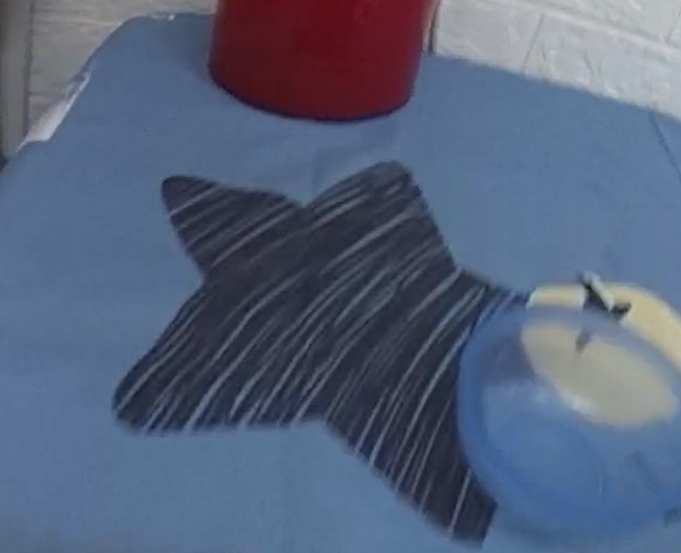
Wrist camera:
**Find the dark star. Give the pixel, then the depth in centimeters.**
(296, 328), 33.7 centimeters

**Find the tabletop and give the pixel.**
(16, 483)

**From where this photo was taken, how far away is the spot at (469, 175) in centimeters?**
About 45.5 centimeters from the camera.

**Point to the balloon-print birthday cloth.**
This image doesn't seem to have a balloon-print birthday cloth in it.

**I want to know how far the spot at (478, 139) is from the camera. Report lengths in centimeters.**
Estimated at 49.1 centimeters.

